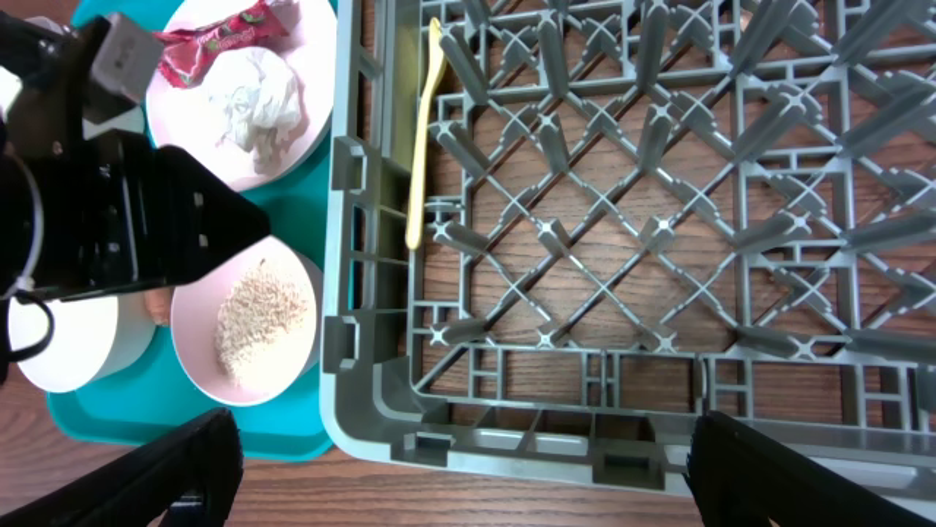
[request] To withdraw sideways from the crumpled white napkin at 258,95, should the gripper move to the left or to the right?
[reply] Right.
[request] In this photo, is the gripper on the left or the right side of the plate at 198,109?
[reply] Right.
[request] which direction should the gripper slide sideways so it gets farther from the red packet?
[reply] Right.
